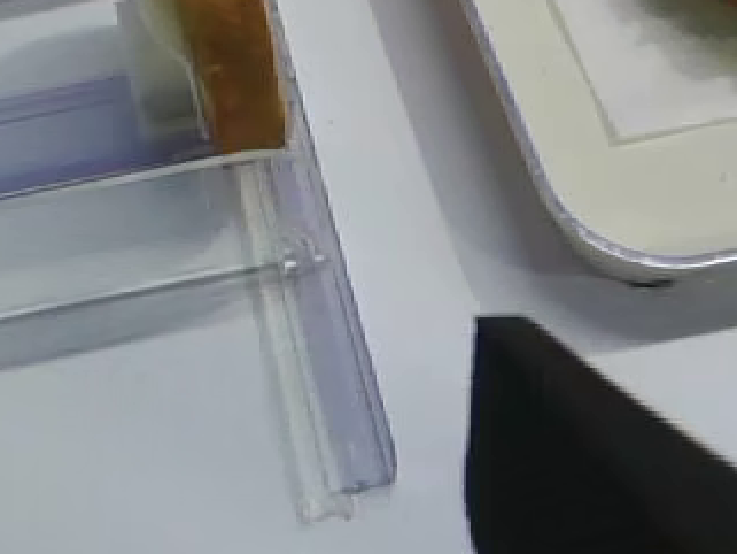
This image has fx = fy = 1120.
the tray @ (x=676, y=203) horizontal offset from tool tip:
right: 0.13 m
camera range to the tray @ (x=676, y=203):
0.31 m
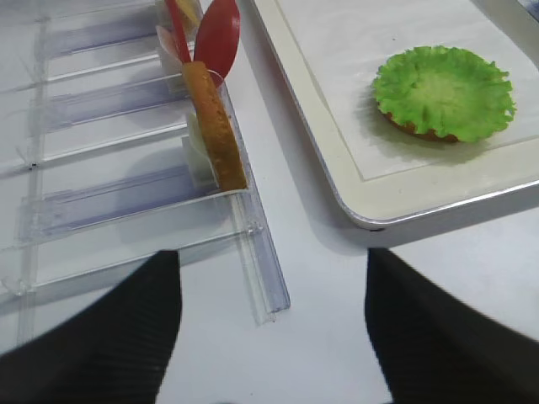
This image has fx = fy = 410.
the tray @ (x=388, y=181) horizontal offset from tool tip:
right: 0.10 m
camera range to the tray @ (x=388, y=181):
0.33 m
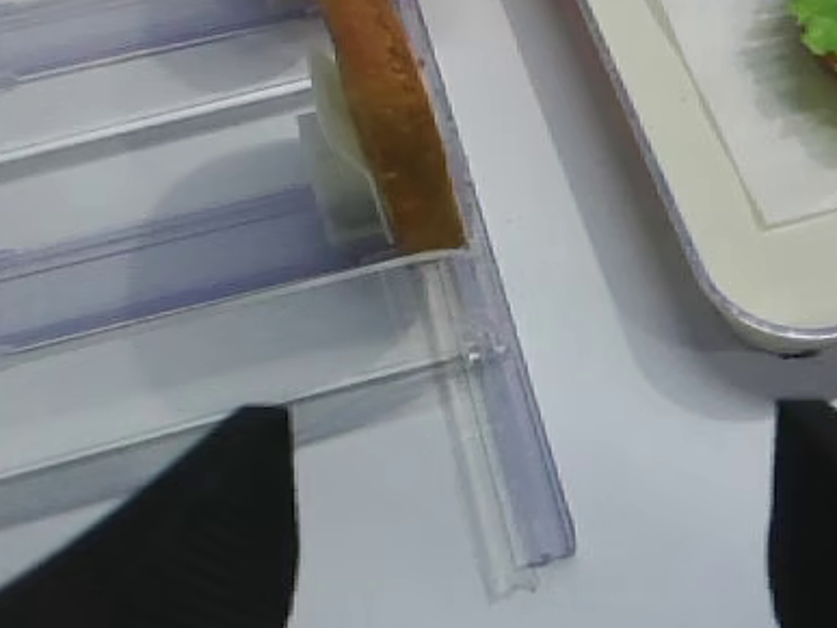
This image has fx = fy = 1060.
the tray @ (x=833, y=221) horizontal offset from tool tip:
right: 0.10 m
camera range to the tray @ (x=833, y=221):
0.33 m
